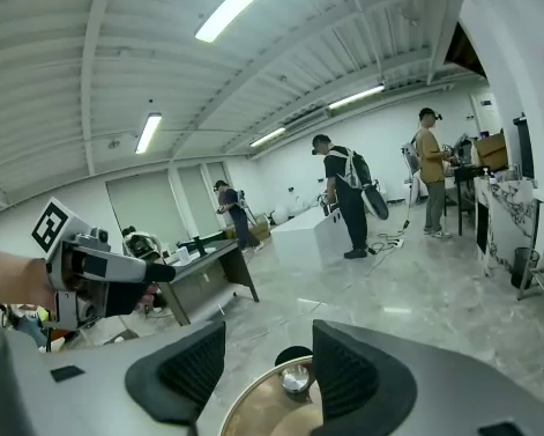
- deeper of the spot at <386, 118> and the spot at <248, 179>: spot at <248, 179>
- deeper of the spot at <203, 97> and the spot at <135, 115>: spot at <203, 97>
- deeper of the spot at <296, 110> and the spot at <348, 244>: spot at <296, 110>
